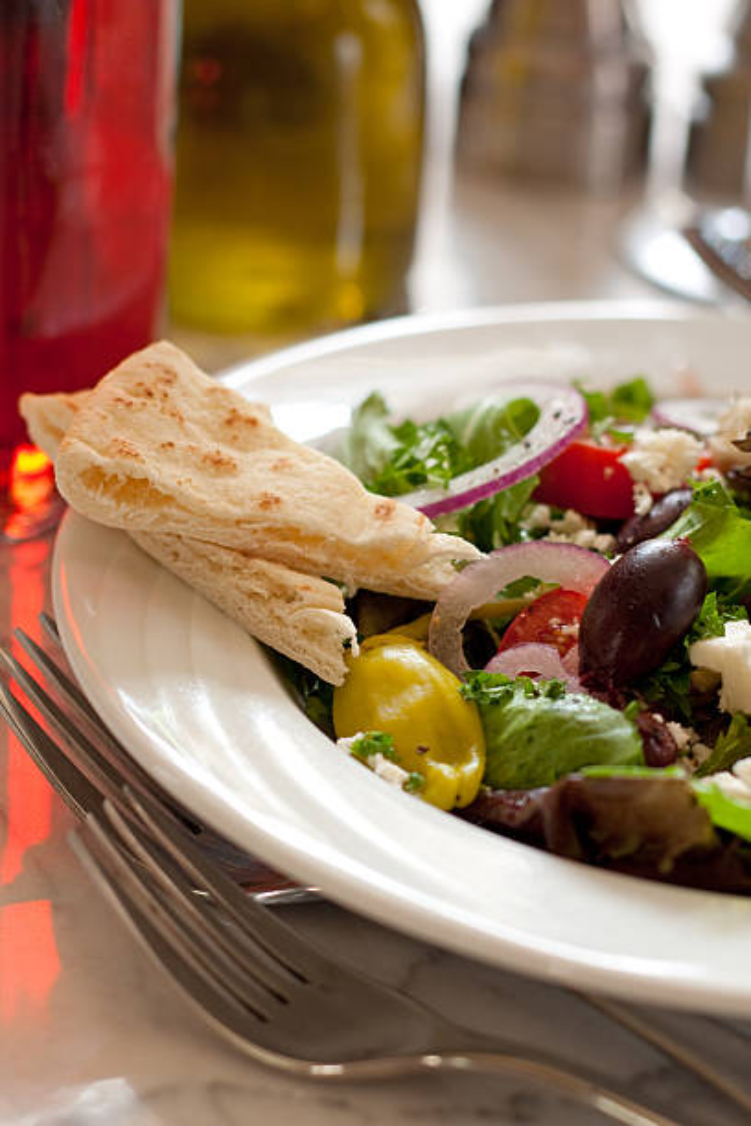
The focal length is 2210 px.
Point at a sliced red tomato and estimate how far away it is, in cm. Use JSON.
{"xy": [588, 481], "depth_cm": 46.1}
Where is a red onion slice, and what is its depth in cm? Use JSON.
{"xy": [519, 455], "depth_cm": 45.1}
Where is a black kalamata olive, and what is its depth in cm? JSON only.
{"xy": [639, 611], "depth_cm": 38.8}
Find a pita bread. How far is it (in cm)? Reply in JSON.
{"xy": [236, 482], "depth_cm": 40.9}
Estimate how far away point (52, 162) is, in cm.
48.4
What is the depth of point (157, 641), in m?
0.39
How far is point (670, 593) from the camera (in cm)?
38.9
